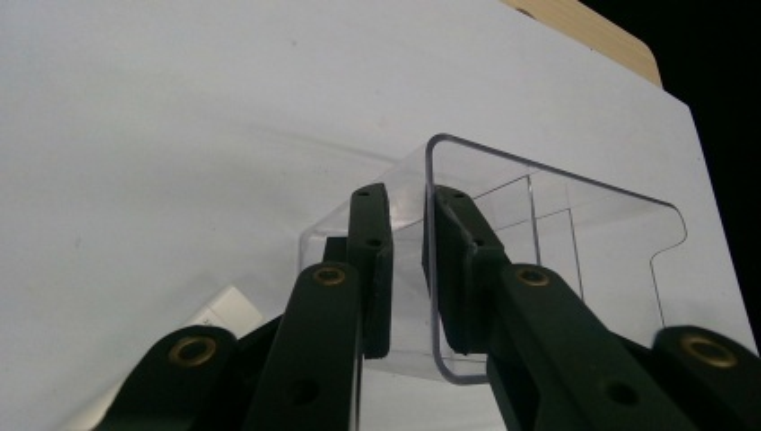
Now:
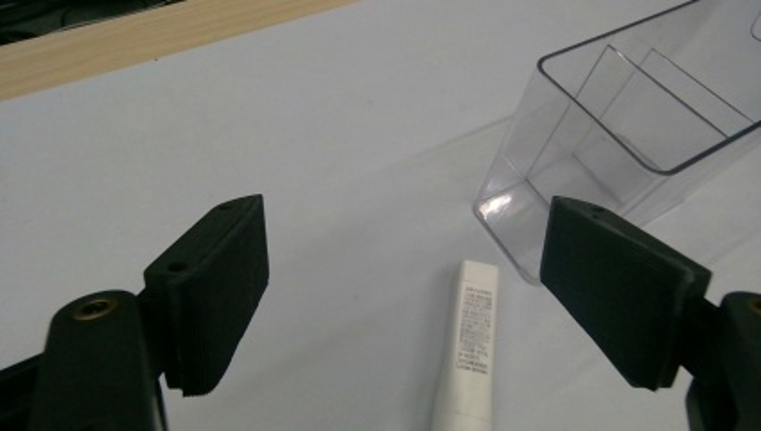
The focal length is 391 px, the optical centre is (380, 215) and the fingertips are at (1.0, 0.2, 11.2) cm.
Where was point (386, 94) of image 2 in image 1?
[317, 48]
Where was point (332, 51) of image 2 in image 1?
out of view
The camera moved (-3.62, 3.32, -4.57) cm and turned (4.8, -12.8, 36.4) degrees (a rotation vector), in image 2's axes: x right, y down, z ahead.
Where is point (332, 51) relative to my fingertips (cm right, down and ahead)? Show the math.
In image 1: out of view, so can't triangulate
Depth: about 29.3 cm
Right of the camera = (x - centre x) * depth / focal length = (332 - 380) * 29.3 / 391 = -3.6 cm
Down from the camera = (y - centre y) * depth / focal length = (51 - 215) * 29.3 / 391 = -12.3 cm
From the fingertips = (right, down, depth) - fingertips = (-3.6, -12.3, 29.3) - (1.0, 0.2, 11.2) = (-4.6, -12.5, 18.1) cm
Between the fingers? no
